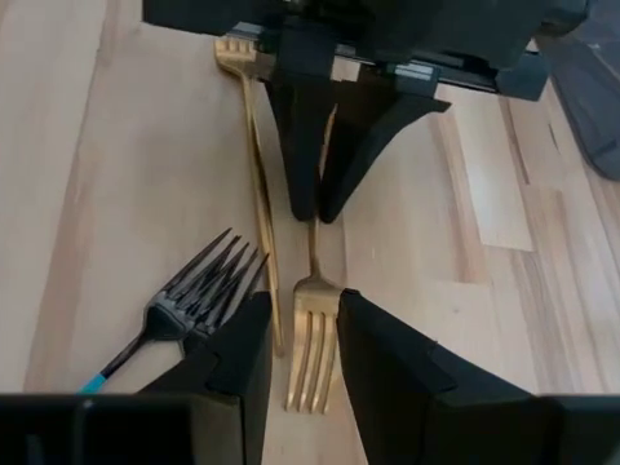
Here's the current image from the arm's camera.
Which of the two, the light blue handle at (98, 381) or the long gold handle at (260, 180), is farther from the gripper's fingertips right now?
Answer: The long gold handle.
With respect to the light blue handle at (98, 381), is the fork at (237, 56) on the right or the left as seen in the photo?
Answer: Right.
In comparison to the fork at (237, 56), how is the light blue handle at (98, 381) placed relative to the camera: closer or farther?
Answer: Closer.
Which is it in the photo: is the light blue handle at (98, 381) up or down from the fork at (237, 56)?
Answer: Down.
